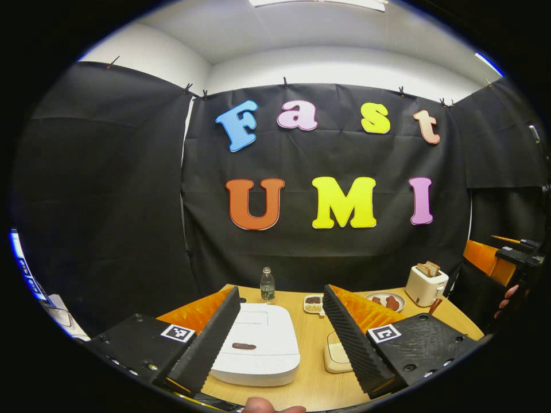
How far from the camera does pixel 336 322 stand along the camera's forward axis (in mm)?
95

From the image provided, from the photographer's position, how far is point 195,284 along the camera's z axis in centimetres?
93.7

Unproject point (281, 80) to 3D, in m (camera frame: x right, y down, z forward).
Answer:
(0.021, -0.924, 0.915)

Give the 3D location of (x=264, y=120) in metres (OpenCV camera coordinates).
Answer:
(-0.066, -0.543, 0.918)

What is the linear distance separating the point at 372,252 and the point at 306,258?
0.344 metres

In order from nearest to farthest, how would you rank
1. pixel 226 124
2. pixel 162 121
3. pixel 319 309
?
1. pixel 319 309
2. pixel 162 121
3. pixel 226 124

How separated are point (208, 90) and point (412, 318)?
4.751 ft

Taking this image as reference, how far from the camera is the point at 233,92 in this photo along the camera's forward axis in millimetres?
939

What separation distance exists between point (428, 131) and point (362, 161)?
1.792ft

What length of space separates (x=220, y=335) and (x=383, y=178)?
3.192 feet

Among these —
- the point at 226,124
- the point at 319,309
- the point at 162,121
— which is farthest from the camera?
the point at 226,124

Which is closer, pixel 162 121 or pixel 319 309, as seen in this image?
pixel 319 309

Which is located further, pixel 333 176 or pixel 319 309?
pixel 333 176

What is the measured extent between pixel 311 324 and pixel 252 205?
67.5cm

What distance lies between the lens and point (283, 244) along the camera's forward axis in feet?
2.890

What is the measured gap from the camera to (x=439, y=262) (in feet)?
2.107

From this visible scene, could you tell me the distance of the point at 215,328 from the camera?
0.262 feet

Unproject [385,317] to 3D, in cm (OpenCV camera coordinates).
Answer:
(6.2, 7.4, 7.3)

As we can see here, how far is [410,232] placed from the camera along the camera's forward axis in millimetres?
762

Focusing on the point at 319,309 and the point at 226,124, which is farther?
the point at 226,124

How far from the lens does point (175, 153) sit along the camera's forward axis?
2.888 ft

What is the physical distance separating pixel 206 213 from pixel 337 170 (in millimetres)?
722

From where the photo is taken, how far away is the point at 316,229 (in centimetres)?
87.1
